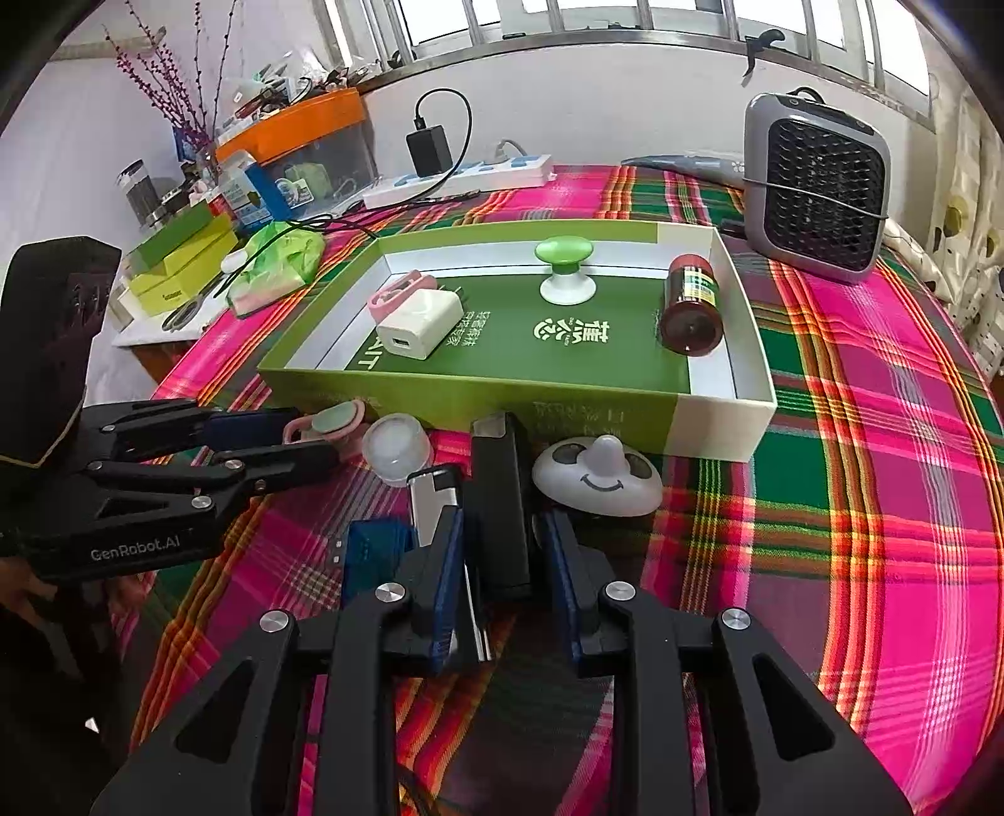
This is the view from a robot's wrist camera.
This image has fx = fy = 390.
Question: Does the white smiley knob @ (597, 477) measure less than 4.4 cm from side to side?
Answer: Yes

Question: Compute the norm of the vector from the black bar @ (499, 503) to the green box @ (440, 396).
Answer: 5.5 cm

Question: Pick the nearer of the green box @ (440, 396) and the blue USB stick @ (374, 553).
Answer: The blue USB stick

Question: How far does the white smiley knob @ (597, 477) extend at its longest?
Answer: 4.2 cm

